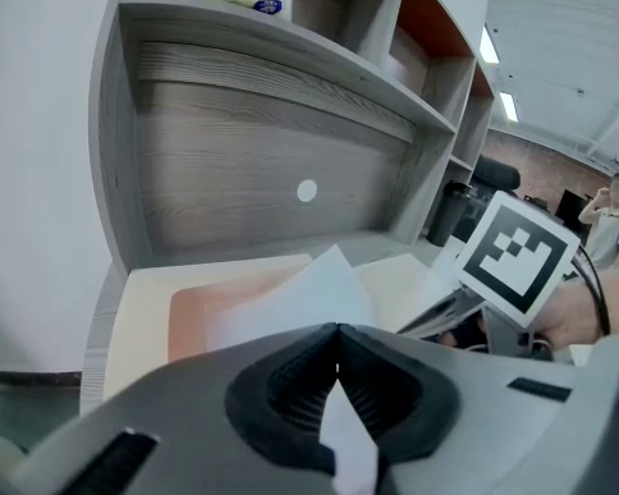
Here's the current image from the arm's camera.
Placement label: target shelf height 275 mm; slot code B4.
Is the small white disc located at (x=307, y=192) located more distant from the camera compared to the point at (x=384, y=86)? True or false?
true

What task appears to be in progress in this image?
The gripper appears to be handling a thin, white, paper-like item in front of a shelving unit.

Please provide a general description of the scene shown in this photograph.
The photograph shows a close view of a grey wood-grain shelving unit, with a gripper with dark jaws in the foreground and pale, paper-like sheets beyond it. A black-and-white square marker on a device is visible on the right. An indoor room with ceiling lights, a brick-like wall and a partly visible person appears in the background.

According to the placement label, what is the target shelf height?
275 mm

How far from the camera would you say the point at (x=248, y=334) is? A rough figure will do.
23 centimeters

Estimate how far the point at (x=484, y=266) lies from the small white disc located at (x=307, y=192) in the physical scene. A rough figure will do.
36 centimeters

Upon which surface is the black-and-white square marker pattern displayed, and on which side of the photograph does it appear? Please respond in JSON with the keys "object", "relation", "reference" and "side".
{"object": "black-and-white square marker pattern", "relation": "on", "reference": "white square plate", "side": "right"}

